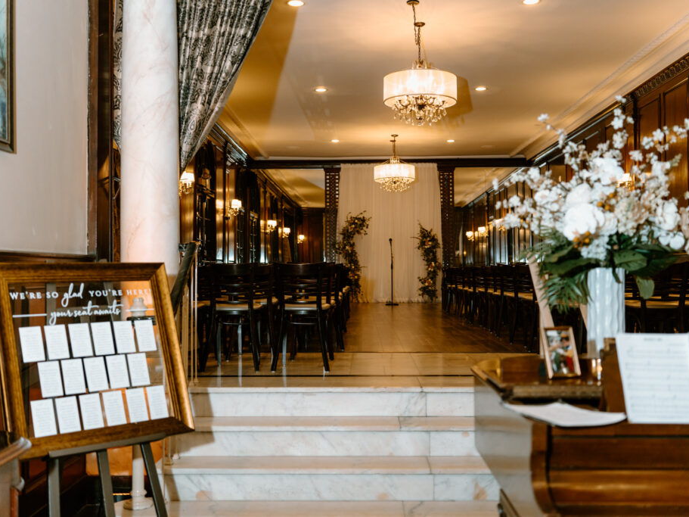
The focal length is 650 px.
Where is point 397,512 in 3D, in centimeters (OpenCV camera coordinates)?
(28, 133, 341)

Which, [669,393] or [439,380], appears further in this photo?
[439,380]

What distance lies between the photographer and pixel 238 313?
5.67 meters

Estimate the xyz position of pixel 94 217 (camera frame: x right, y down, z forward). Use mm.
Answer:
(-1476, -242, 3846)

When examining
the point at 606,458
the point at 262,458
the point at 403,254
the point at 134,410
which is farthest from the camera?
the point at 403,254

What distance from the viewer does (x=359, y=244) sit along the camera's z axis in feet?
50.8

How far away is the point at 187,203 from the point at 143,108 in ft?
17.4

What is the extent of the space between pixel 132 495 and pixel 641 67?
799 centimetres

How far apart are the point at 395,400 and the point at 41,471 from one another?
6.69ft

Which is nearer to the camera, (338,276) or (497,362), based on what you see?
(497,362)

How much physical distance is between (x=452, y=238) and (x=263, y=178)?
194 inches

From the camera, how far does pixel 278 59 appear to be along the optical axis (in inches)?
319

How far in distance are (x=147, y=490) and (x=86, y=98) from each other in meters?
2.30

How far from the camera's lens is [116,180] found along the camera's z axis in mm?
4071

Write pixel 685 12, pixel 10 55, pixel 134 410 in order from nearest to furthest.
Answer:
pixel 134 410 → pixel 10 55 → pixel 685 12

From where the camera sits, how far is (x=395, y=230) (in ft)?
50.8

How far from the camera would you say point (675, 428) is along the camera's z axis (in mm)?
1906

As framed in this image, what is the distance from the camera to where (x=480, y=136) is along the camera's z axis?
1269 centimetres

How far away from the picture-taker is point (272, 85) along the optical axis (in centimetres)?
917

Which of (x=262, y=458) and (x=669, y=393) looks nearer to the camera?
(x=669, y=393)

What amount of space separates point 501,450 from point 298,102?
8684mm

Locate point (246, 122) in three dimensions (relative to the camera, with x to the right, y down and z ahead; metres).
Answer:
(-1.71, -2.37, 11.31)

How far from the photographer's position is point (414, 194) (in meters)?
15.5
